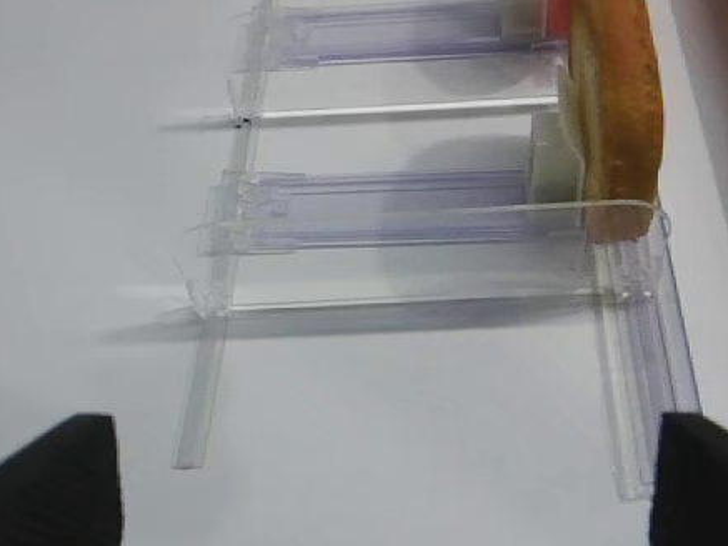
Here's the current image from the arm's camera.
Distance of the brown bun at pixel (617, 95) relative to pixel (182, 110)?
22.5 centimeters
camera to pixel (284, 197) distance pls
36.5 centimeters
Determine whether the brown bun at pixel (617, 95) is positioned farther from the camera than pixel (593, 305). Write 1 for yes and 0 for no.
0
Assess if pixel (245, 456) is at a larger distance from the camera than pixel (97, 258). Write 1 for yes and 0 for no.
0
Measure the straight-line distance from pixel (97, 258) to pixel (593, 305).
21.0 centimeters
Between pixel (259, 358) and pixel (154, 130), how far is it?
14.1 centimeters
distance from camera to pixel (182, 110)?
40.3 centimeters
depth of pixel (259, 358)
32.1 centimeters
